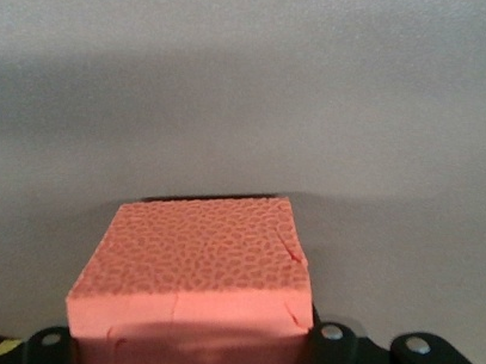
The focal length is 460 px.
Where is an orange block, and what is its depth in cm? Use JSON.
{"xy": [190, 298], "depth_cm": 11.0}
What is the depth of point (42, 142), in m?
0.163
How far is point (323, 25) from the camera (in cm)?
15.3
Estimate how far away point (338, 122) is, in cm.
16.0
